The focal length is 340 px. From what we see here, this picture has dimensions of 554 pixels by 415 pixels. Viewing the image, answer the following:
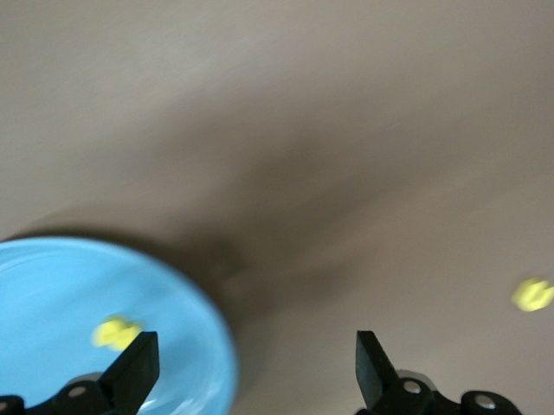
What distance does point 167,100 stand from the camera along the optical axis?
0.189 meters

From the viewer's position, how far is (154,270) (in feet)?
0.649

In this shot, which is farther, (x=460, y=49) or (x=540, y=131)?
(x=540, y=131)

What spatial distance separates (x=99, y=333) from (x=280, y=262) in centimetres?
12.9

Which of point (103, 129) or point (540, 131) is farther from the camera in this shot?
point (540, 131)

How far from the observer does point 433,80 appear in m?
0.210

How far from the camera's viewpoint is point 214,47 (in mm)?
185

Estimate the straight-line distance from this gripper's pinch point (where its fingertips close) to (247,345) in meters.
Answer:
0.094

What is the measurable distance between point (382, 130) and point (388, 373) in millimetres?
149

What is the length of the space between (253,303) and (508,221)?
0.202 meters

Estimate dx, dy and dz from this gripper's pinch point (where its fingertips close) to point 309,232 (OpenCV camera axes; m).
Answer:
(0.031, -0.048, 0.065)

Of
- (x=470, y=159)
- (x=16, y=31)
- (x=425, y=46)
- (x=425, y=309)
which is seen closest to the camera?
(x=16, y=31)

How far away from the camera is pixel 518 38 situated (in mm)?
210

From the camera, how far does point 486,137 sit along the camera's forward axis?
0.748 feet

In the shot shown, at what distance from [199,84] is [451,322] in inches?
10.36

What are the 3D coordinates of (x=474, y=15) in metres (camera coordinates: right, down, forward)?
(0.118, -0.119, 0.202)

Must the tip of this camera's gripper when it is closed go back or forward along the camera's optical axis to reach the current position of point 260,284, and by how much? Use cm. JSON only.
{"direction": "forward", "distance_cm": 7.1}

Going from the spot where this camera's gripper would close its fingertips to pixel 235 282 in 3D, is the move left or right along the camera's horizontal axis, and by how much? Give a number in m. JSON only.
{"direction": "left", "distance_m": 0.020}

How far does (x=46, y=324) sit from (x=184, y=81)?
178 mm

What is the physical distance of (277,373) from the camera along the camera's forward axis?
0.860ft

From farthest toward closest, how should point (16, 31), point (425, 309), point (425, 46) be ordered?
1. point (425, 309)
2. point (425, 46)
3. point (16, 31)

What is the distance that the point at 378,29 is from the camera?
0.642 ft

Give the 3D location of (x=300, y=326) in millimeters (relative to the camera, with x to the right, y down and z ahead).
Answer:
(16, 87, 252)

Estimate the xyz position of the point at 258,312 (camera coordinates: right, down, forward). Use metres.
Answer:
(-0.015, 0.073, 0.242)

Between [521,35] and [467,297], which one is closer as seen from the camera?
[521,35]

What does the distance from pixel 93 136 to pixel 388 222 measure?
0.638 ft

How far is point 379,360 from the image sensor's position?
0.121 meters
